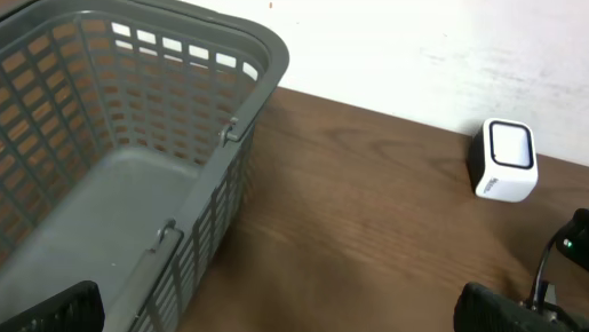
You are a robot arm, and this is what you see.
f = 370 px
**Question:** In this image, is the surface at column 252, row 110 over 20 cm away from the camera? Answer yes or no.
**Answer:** Yes

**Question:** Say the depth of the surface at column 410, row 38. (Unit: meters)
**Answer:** Approx. 0.652 m

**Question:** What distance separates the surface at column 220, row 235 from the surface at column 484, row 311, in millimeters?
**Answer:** Approx. 416 mm

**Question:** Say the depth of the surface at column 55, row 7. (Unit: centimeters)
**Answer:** Approx. 41.4 cm

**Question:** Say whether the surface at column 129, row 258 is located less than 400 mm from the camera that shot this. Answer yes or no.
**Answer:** No

